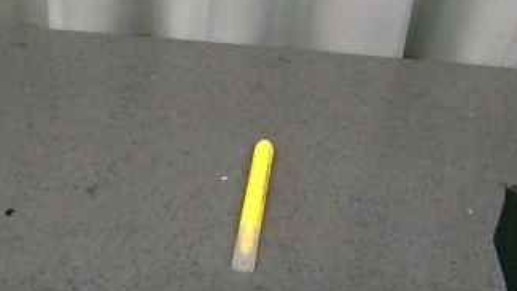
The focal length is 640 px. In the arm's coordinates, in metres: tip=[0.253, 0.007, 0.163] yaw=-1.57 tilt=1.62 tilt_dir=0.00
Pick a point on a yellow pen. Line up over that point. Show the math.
Yellow pen: at (252, 215)
Spot straight below the gripper: below the picture
Offset right in the picture ≈ 0.054 m
Offset up in the picture ≈ 0.283 m
Picture right, in the arm's axes = (cos(yaw), sin(yaw)) = (cos(-1.57), sin(-1.57)) = (0.001, -1.000)
Picture up, in the arm's axes = (-sin(yaw), cos(yaw)) = (1.000, 0.001)
Move = offset right × picture right + offset up × picture up = 0.054 × (0.001, -1.000) + 0.283 × (1.000, 0.001) = (0.283, -0.054) m
New position = tip + move = (0.253, 0.007) + (0.283, -0.054) = (0.536, -0.047) m
Length of the move = √(0.283² + (-0.054)²) = 0.288 m
Lined up before the move (within 0.02 m)? 0.288 ≥ 0.02, so no
